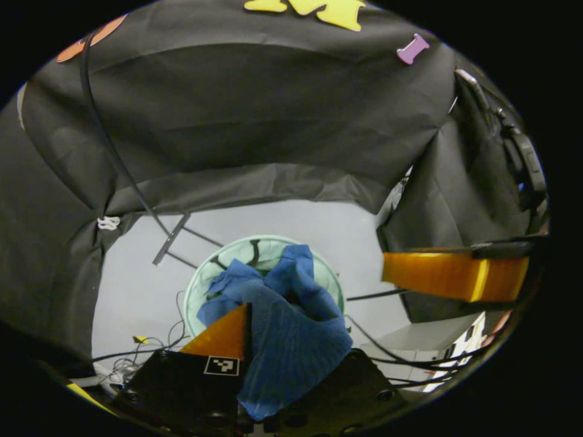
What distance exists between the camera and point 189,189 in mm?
778

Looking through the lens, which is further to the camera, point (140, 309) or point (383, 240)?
point (383, 240)

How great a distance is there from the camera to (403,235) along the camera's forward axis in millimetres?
958

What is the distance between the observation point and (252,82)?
0.410m

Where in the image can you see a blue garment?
[292, 328]

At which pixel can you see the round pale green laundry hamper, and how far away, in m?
(237, 250), 0.407 m

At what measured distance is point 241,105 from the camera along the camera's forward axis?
477 mm

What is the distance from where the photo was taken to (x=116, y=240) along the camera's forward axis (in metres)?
0.651

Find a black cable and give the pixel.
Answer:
(107, 139)

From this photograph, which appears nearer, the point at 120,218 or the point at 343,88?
the point at 343,88

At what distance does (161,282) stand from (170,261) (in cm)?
11.5

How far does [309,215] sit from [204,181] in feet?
1.903

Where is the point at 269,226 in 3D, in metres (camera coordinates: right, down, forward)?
(-0.109, 0.046, 0.953)

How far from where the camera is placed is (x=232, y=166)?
0.748 m

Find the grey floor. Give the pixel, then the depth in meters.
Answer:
(297, 221), 1.020 meters

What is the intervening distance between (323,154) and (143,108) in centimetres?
71.6

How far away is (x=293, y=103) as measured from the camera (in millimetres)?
521

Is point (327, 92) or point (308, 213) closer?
point (327, 92)

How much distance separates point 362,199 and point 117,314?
1406 mm

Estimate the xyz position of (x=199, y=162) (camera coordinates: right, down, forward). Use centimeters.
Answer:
(-34.7, -25.1, 66.0)

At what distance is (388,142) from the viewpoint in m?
0.681
